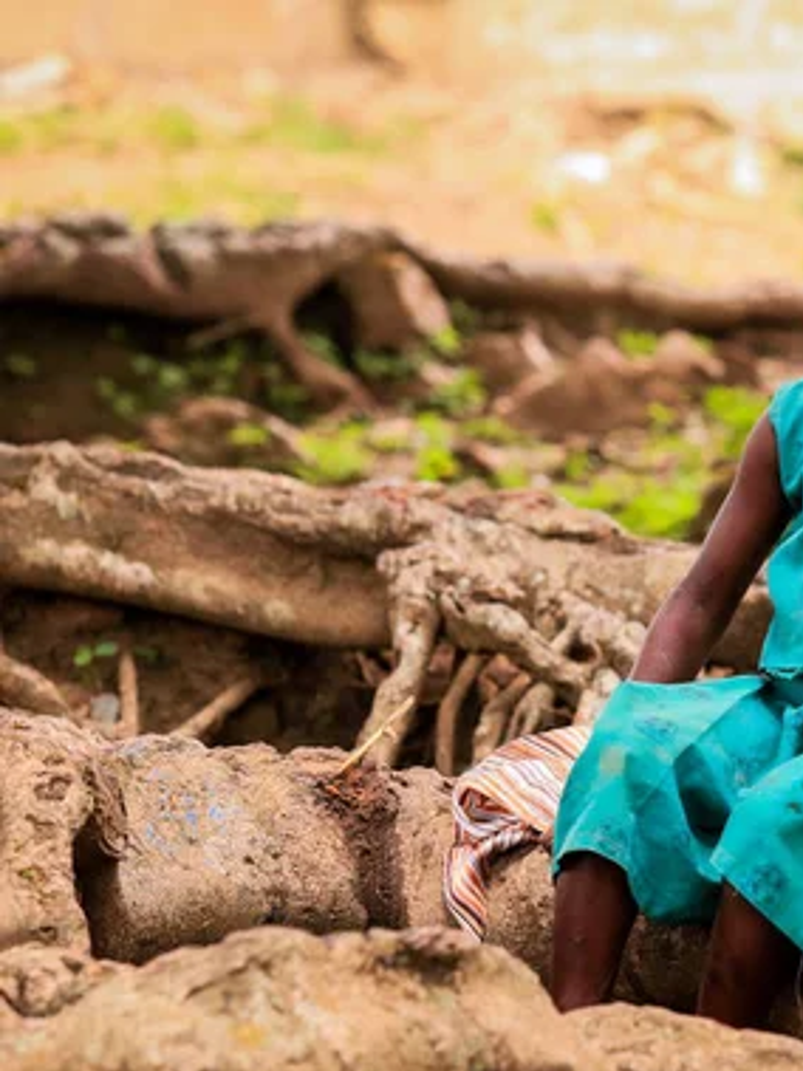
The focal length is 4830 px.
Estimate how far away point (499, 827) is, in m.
7.75
